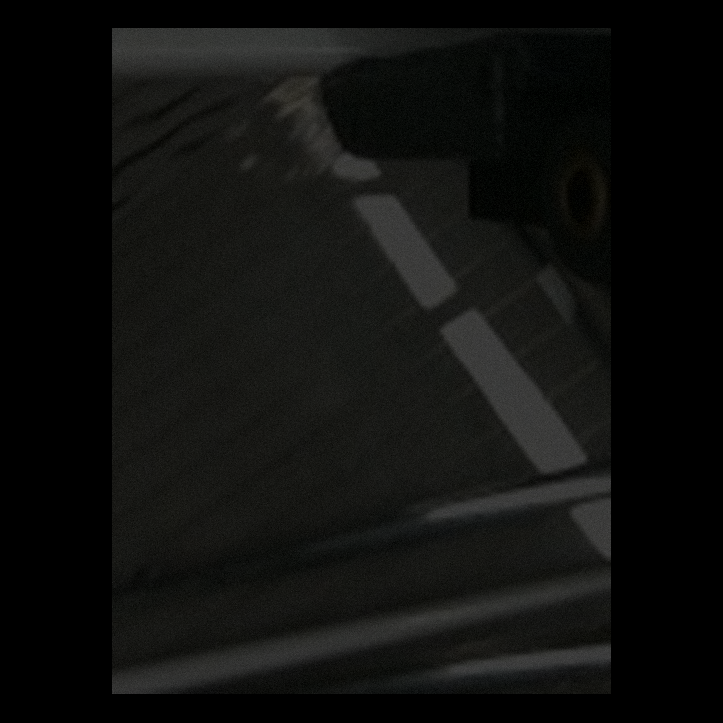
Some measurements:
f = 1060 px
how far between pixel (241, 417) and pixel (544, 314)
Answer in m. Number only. 0.074
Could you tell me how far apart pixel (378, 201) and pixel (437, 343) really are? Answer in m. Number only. 0.033
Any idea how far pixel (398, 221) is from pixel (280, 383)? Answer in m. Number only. 0.046
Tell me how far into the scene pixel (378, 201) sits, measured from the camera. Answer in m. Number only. 0.231
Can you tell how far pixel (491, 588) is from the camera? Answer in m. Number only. 0.232
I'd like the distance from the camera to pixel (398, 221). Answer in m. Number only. 0.230
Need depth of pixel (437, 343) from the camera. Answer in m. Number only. 0.230
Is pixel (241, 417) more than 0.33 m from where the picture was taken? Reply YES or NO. NO
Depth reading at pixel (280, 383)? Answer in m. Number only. 0.244
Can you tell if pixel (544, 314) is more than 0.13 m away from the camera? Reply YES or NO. YES
